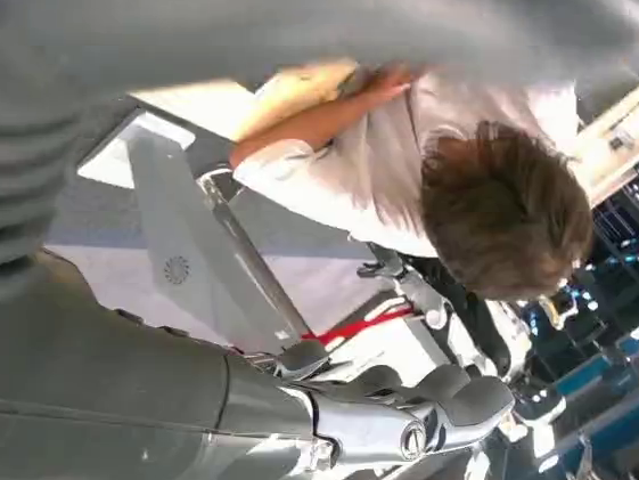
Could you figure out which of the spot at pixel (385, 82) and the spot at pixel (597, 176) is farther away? the spot at pixel (597, 176)
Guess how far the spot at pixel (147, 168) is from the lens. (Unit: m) 1.70 m
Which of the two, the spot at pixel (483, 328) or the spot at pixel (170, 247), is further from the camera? the spot at pixel (483, 328)
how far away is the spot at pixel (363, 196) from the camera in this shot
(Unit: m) 0.75 m
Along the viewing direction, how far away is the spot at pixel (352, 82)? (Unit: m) 0.77 m
